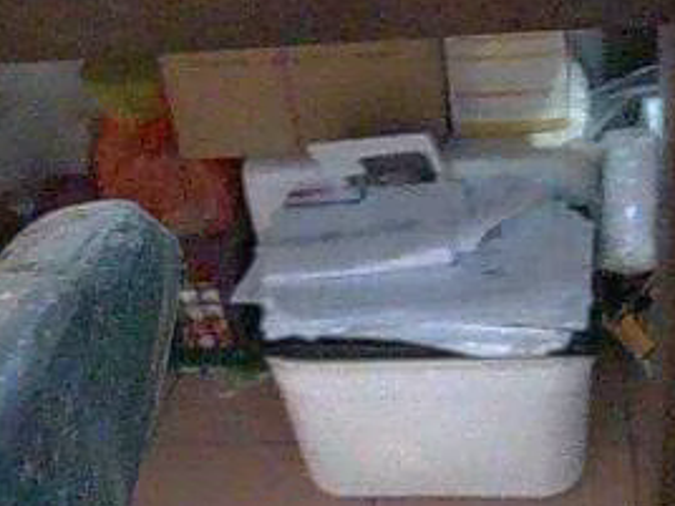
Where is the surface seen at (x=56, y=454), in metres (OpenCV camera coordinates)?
(-0.019, 0.014, 0.074)

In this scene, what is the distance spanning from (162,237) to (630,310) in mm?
1054

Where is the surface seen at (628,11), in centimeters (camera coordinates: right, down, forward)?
(15.6, -12.9, 53.2)

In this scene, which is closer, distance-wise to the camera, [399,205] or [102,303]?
[102,303]

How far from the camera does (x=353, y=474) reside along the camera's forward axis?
1085 millimetres

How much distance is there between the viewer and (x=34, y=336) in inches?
2.91

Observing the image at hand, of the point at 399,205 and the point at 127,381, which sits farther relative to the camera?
the point at 399,205

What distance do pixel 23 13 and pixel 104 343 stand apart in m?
0.54

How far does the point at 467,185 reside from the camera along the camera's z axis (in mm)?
1070

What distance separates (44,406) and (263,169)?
1.07 meters

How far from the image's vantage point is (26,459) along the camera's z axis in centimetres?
6.9

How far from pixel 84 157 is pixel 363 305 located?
604mm

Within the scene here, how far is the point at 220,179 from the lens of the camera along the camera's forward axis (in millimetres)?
1221

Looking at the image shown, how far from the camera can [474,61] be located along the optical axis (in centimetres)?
107.8

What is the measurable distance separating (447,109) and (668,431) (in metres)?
0.51

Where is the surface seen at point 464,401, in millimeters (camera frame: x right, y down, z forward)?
(123, 141, 977)

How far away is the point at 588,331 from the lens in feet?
3.00

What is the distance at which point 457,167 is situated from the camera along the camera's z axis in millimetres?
1080

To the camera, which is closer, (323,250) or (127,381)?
(127,381)

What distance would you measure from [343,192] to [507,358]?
10.87 inches

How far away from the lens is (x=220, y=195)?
1.23 metres
